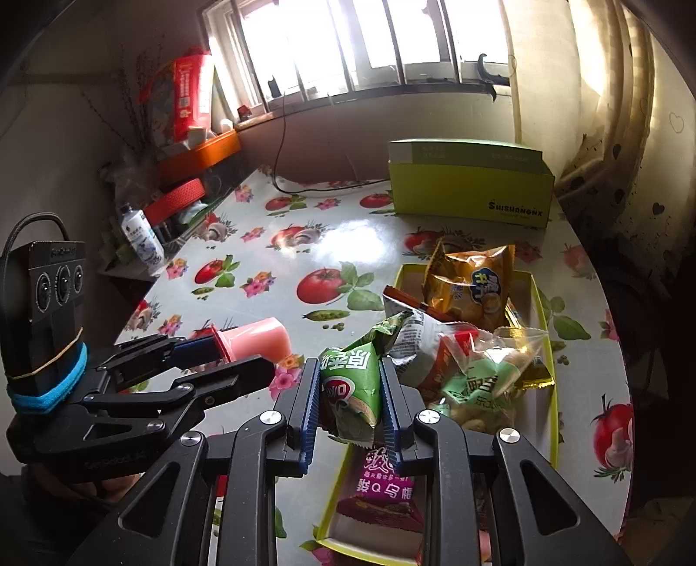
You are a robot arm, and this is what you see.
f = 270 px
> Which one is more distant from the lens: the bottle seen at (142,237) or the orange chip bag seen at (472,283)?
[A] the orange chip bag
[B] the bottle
B
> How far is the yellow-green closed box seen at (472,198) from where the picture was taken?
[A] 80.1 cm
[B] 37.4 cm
B
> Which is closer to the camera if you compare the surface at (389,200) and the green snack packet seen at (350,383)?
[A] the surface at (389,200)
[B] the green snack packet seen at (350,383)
B
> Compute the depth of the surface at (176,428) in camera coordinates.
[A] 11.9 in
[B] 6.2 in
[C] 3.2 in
C
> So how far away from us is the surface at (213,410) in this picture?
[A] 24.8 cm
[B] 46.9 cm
A
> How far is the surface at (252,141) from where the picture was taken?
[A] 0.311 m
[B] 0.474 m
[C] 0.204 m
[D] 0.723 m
D
